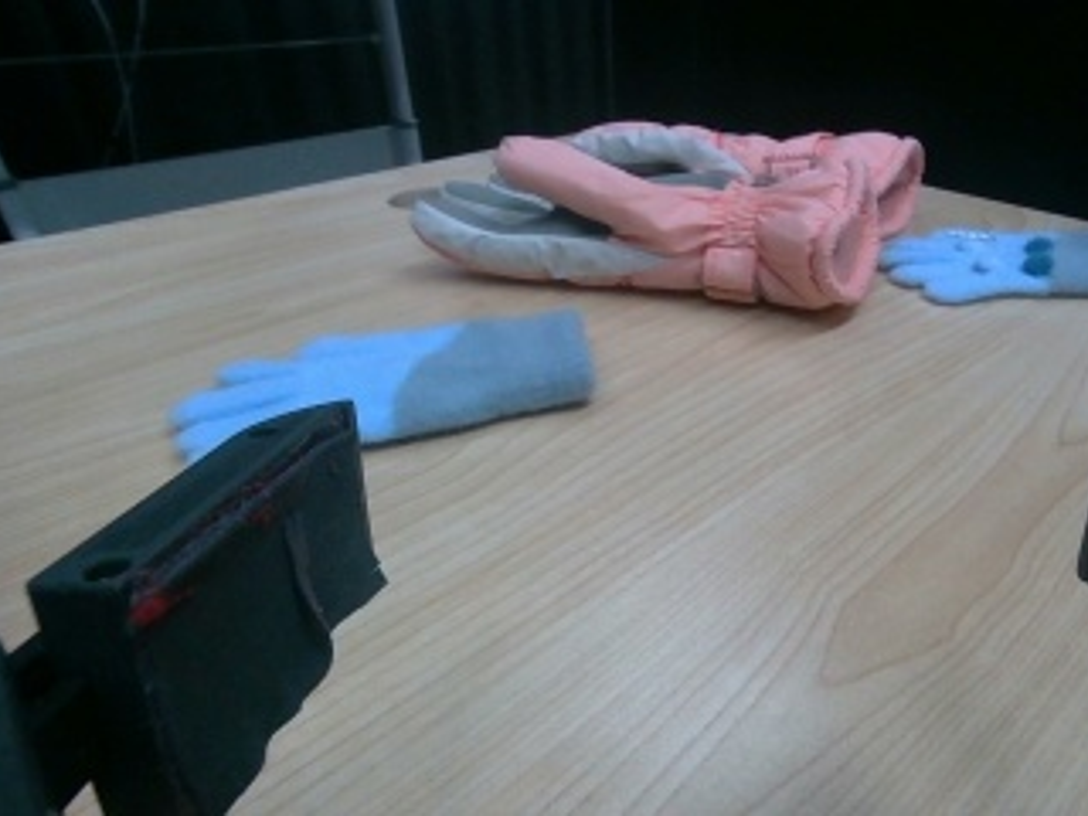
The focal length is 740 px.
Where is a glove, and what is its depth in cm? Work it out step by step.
Pixel: (457, 375)
Endpoints: (174, 411), (589, 362)
Size in the image = sqrt((589 - 174)**2 + (411 - 362)**2) = 418 px
Real size ~ 13.9 cm
Distance from the camera = focal length * real size / size in the image = 740 * 13.9 / 418 = 24.6 cm
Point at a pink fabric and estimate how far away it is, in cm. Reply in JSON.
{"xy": [773, 246], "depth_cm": 29.1}
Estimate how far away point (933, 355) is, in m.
0.28
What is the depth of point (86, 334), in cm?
30.0
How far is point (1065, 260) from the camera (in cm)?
33.7
